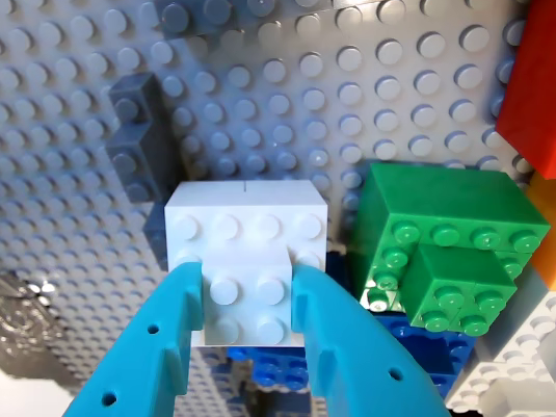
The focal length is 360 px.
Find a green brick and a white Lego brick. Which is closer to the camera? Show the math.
Green brick: at (456, 289), depth ≈ 6.6 cm
White Lego brick: at (513, 404), depth ≈ 9.4 cm
Comparison: 6.6 < 9.4
Answer: green brick
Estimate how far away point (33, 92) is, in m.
0.086
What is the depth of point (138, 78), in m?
0.077
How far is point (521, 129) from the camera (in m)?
0.067
